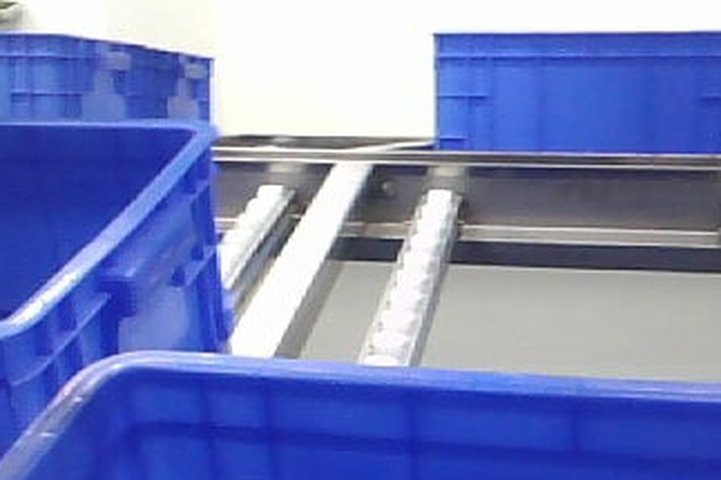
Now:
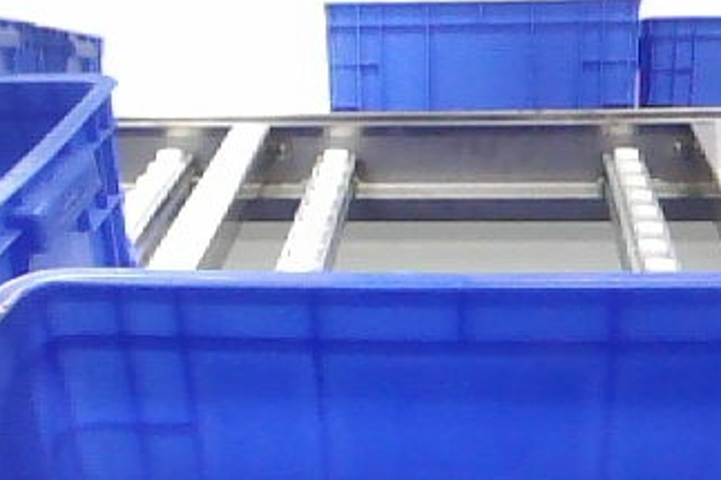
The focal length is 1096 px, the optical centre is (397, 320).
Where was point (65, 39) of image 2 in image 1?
[175, 60]
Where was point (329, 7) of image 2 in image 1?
[438, 37]
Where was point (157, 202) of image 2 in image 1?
[257, 238]
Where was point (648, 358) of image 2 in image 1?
out of view
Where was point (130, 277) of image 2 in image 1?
[216, 364]
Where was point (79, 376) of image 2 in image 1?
[161, 464]
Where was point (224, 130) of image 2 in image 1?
[327, 167]
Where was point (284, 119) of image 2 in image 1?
[388, 153]
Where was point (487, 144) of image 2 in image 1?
[600, 189]
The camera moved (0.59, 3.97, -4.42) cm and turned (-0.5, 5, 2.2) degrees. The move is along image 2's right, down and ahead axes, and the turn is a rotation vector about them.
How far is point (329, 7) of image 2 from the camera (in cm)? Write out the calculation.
In image 1: (438, 37)
Lens distortion: small
With the camera's turn undone = (438, 37) rotated by (0.5, -5, -2.2) degrees = (331, 27)
Shift in y = 27 - 7 = 20 px
Pixels from centre = 27 - 320 = -293 px
Depth = (focal length · move down - pixels from centre · move ahead) / shift = (1096 · 3.97 - (-293) · (-4.42)) / 20 = (4351.12 - 1295.06) / 20 = 3056.06 / 20 = 152.8 cm
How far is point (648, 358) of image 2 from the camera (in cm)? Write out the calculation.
In image 1: out of view, so can't triangulate
Depth by eye ≈ 51.2 cm
